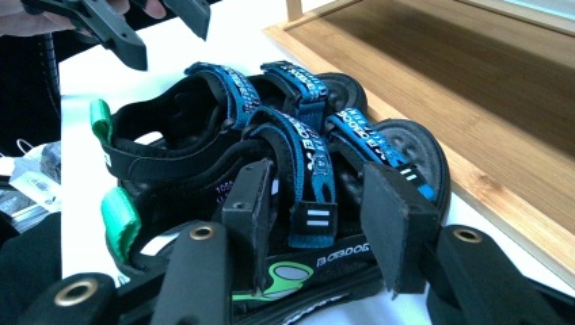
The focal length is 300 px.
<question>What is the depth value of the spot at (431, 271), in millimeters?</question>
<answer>Around 67 mm</answer>
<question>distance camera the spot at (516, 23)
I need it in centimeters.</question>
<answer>Around 29.5 cm</answer>
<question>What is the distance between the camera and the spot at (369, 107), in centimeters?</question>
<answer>Around 24.4 cm</answer>
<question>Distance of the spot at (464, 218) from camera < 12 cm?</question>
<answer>No</answer>
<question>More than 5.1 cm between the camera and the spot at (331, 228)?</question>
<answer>Yes</answer>
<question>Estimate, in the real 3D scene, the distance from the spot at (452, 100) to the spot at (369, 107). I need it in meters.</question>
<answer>Around 0.066 m</answer>
